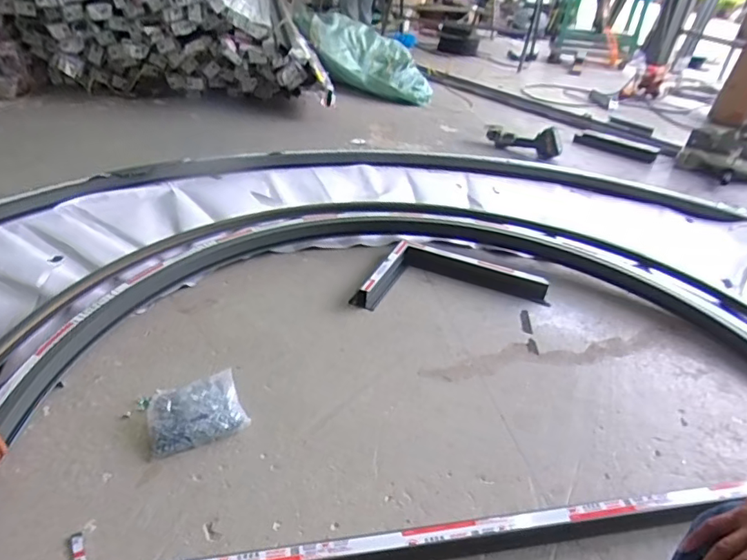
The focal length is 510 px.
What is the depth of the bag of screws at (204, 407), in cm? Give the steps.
Edges: (147, 429), (239, 399)
True size ≈ 19.2 cm
Size in pixels = √((239 - 147)² + (429 - 399)²) = 97 px
Depth = focal length × true size / size in pixels = 510 × 19.2 / 97 = 100.9 cm
